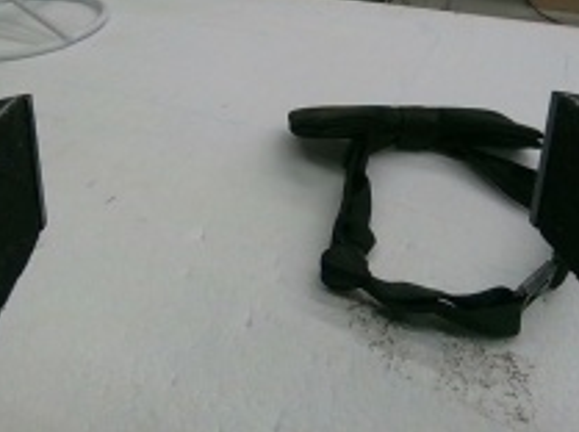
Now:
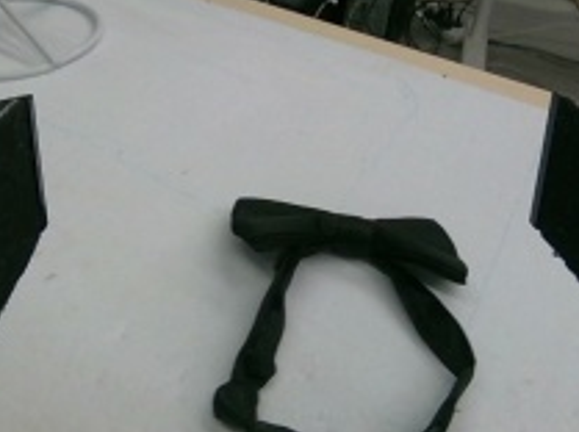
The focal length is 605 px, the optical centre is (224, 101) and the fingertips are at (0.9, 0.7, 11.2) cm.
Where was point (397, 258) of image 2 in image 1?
[467, 139]
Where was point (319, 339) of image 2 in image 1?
[409, 216]
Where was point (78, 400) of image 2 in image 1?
[171, 293]
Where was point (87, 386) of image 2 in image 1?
[177, 281]
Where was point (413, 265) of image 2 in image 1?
[484, 144]
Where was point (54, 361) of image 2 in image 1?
[134, 264]
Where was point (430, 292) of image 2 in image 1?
[510, 161]
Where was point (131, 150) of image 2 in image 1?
[165, 96]
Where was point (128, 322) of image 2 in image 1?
[205, 225]
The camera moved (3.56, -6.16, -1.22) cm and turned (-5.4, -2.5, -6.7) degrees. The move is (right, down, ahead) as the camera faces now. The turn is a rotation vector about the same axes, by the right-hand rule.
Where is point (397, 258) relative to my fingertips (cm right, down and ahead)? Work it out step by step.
Match in image 1: (467, 139)
Lens distortion: small
With the camera's turn undone = (467, 139) rotated by (5.4, 2.5, 6.7) degrees = (494, 112)
Parallax in y = 112 - 258 = -146 px
Pixels from centre = 112 - 101 = 11 px
Depth = (focal length * move down - pixels from centre * move ahead) / parallax = (605 * (-6.16) - 11 * (-1.22)) / (-146) = (-3726.8 - (-13.42)) / (-146) = -3713.38 / (-146) = 25.4 cm
Right of the camera = (x - centre x) * depth / focal length = (397 - 224) * 25.4 / 605 = 7.3 cm
Down from the camera = (y - centre y) * depth / focal length = (258 - 101) * 25.4 / 605 = 6.6 cm
Offset = (right, down, depth) - fingertips = (7.3, 6.6, 25.4) - (0.9, 0.7, 11.2) = (6.4, 5.9, 14.2) cm
Would the fingertips close on that exact spot? no
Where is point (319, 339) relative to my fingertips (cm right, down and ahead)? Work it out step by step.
Match in image 1: (409, 216)
Lens distortion: small
With the camera's turn undone = (409, 216) rotated by (5.4, 2.5, 6.7) degrees = (424, 181)
Parallax in y = 181 - 339 = -158 px
Pixels from centre = 181 - 101 = 80 px
Depth = (focal length * move down - pixels from centre * move ahead) / parallax = (605 * (-6.16) - 80 * (-1.22)) / (-158) = (-3726.8 - (-97.6)) / (-158) = -3629.2 / (-158) = 23.0 cm
Right of the camera = (x - centre x) * depth / focal length = (319 - 224) * 23.0 / 605 = 3.6 cm
Down from the camera = (y - centre y) * depth / focal length = (339 - 101) * 23.0 / 605 = 9.0 cm
Offset = (right, down, depth) - fingertips = (3.6, 9.0, 23.0) - (0.9, 0.7, 11.2) = (2.7, 8.3, 11.8) cm
Would the fingertips close on that exact spot? no
